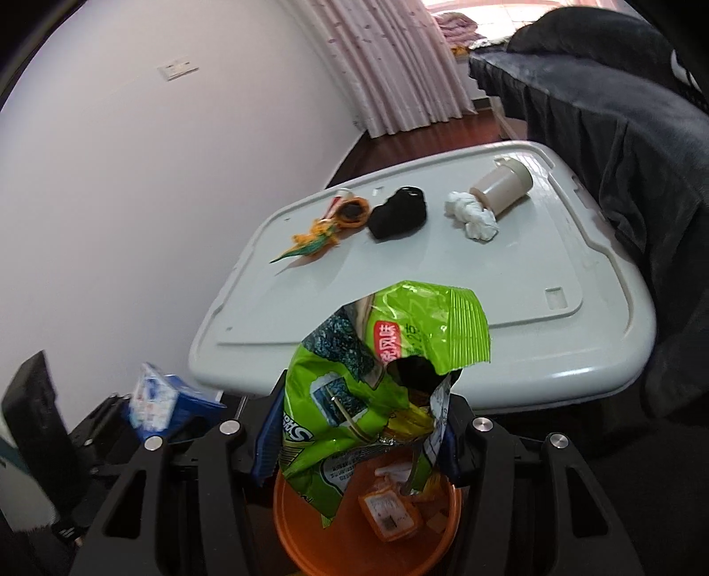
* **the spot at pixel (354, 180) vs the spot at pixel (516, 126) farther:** The spot at pixel (516, 126)
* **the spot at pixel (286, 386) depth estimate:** 0.091m
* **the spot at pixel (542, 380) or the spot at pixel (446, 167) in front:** The spot at pixel (542, 380)
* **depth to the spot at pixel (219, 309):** 0.475m
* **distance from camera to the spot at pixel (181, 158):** 0.642m
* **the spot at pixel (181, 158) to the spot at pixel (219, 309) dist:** 0.592m
